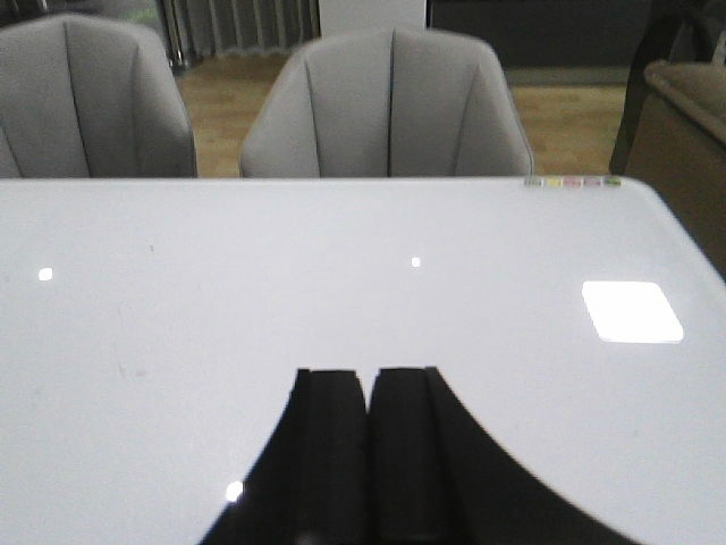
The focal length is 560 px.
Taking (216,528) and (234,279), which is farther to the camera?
(234,279)

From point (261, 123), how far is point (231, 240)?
291 mm

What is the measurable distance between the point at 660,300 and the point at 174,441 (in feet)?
1.667

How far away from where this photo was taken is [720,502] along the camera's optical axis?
1.383ft

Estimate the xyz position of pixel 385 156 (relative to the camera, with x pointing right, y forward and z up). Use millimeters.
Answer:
(46, 1006, 186)

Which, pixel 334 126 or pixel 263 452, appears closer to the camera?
pixel 263 452

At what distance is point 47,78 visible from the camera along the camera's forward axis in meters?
1.078

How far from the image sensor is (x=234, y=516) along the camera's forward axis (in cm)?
7.6

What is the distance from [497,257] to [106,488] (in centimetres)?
46.8

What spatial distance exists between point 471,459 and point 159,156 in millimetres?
1072

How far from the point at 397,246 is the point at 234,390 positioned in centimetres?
27.7

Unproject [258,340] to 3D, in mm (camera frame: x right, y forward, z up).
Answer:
(-103, 570, -82)

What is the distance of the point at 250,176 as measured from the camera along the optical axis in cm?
92.1

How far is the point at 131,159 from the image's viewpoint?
3.657 ft

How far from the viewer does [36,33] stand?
105.6cm

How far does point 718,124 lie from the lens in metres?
1.260

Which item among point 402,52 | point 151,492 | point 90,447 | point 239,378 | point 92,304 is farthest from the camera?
point 402,52

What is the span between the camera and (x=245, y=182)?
2.750 feet

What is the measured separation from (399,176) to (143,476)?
69.3 cm

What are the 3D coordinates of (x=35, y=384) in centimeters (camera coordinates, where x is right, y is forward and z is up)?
(-30.6, 53.3, -11.8)

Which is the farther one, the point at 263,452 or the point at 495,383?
the point at 495,383

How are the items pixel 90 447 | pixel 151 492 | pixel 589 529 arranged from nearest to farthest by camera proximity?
1. pixel 589 529
2. pixel 151 492
3. pixel 90 447

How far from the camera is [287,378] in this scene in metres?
0.528
